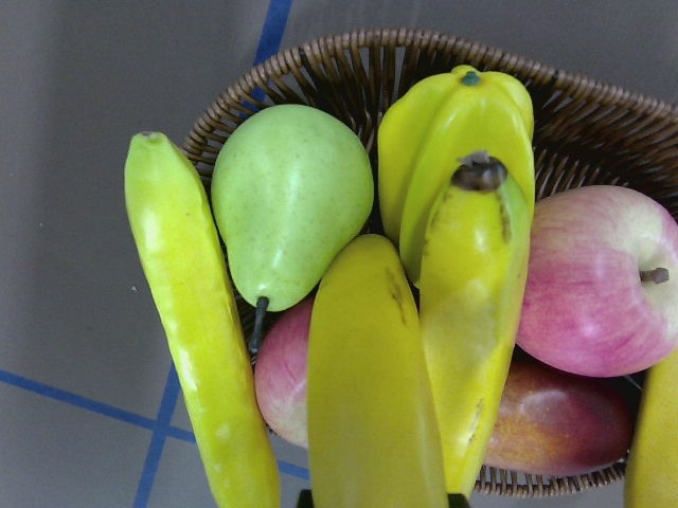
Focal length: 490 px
The span of the green pear at (292,185) from edge to edge is 6.6 centimeters.
From the camera's viewpoint, the closer of the banana at (477,248) and the red apple at (599,318) is the banana.
